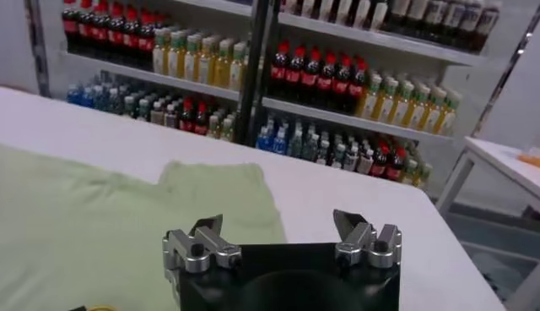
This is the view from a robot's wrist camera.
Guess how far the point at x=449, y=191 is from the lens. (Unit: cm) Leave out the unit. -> 114.3
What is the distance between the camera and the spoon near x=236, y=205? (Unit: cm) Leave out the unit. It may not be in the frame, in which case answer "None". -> None
